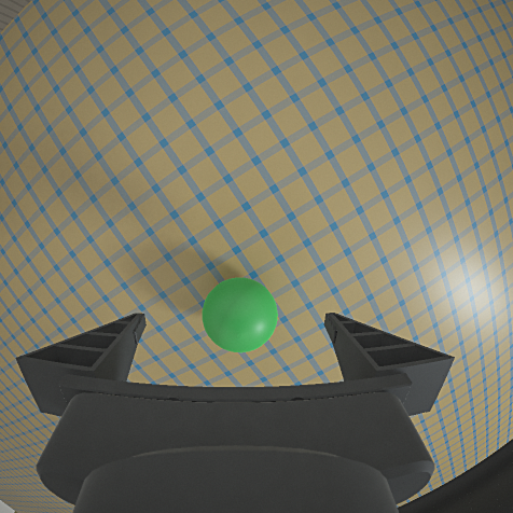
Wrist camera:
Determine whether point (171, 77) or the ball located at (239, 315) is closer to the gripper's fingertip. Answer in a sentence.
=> Of point (171, 77) and the ball located at (239, 315), the manipulator's fingertips sit nearer to the ball located at (239, 315).
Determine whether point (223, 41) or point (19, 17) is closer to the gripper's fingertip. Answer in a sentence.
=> Of point (223, 41) and point (19, 17), the manipulator's fingertips sit nearer to point (223, 41).
